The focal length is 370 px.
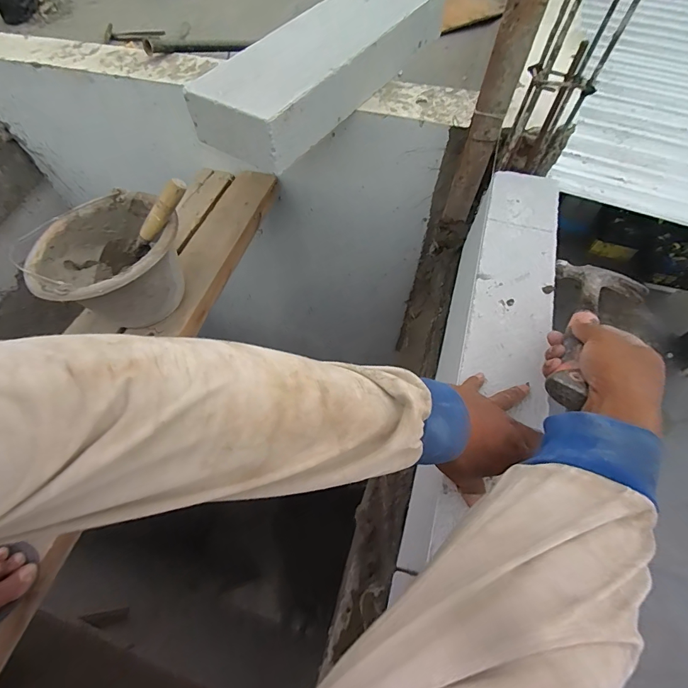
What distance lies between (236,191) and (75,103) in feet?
1.67

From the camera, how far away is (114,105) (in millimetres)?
854

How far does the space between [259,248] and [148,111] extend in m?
0.42

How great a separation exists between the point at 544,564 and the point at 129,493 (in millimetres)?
223

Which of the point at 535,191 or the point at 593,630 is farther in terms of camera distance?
the point at 535,191

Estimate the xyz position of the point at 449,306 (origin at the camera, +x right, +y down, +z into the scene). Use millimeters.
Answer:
(196, -75, 725)

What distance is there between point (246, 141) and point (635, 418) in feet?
2.02

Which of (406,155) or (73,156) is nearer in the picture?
(406,155)

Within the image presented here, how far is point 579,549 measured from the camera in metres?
0.22

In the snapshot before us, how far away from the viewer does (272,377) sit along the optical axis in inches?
8.87

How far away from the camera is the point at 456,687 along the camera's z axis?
17.7cm

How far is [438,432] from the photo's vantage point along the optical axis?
0.29 m

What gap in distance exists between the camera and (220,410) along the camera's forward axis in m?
0.20

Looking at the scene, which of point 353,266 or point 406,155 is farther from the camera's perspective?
point 353,266

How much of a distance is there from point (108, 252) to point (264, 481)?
0.59m

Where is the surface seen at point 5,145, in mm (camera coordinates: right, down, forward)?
(-1045, -614, 1040)

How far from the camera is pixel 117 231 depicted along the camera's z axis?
2.209 feet

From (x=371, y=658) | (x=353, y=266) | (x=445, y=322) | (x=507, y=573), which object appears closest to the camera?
(x=371, y=658)

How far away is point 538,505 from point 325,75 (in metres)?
0.66

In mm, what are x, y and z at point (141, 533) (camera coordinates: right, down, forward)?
(-1122, 1032, 2037)

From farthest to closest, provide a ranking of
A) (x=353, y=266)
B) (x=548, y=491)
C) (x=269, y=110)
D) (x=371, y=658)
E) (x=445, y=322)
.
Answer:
(x=353, y=266) → (x=445, y=322) → (x=269, y=110) → (x=548, y=491) → (x=371, y=658)

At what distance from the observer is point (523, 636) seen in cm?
18.8

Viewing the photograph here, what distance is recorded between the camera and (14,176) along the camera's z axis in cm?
107.4
